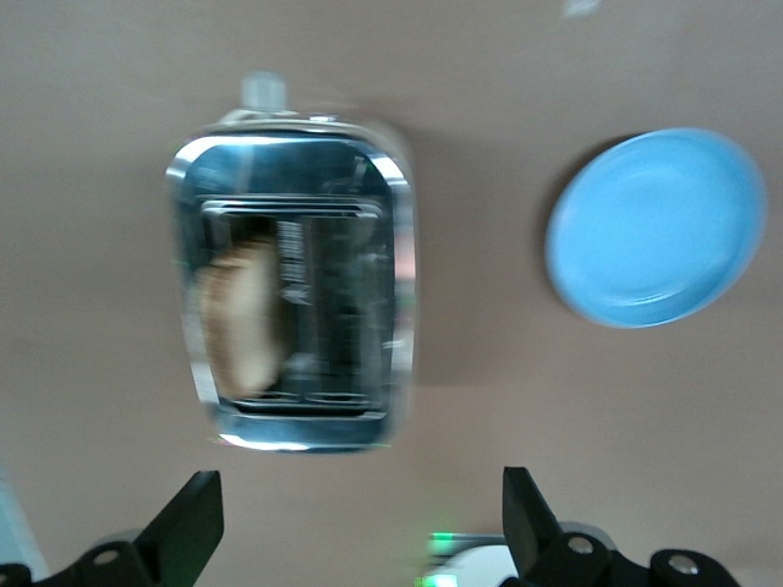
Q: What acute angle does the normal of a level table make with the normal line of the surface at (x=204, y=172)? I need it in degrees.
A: 3 deg
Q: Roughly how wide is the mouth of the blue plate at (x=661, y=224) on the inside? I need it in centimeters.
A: 18.9 centimeters
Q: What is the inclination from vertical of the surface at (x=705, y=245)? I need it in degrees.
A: 84 deg
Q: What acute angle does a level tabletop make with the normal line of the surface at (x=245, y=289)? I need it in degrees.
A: 15 deg
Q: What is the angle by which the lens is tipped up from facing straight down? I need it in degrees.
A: 22 deg
